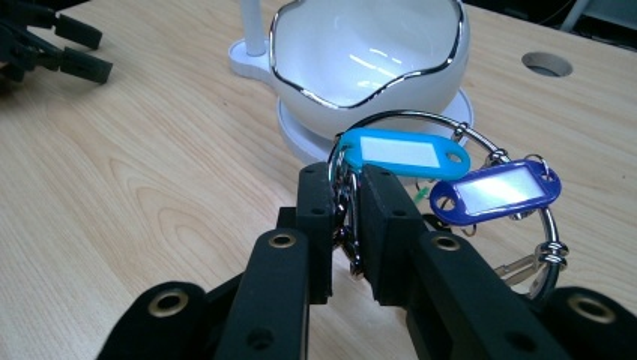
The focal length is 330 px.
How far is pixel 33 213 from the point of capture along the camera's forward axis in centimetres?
23.4

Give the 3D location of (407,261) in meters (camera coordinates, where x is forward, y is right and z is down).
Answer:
(0.078, 0.021, 0.020)

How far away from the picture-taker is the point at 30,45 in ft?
0.91

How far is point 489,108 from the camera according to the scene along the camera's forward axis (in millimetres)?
303

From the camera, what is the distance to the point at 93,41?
368 millimetres

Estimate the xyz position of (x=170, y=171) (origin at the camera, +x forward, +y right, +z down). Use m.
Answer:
(0.257, -0.116, -0.006)

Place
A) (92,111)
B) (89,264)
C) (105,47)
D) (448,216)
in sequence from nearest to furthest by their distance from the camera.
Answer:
(448,216) < (89,264) < (92,111) < (105,47)

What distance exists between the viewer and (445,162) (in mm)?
123

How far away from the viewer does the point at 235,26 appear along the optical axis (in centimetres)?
41.0

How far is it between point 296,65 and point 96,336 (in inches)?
8.93

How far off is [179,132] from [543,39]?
417mm

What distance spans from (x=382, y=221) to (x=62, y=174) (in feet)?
0.93

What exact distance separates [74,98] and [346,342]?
339 millimetres

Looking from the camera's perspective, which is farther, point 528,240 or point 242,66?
point 242,66

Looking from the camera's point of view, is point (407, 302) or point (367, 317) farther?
point (367, 317)

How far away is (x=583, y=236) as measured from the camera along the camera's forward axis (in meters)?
0.22

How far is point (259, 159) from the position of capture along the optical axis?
0.869ft

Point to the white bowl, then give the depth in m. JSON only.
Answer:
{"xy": [368, 53], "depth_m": 0.285}

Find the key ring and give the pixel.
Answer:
(481,158)
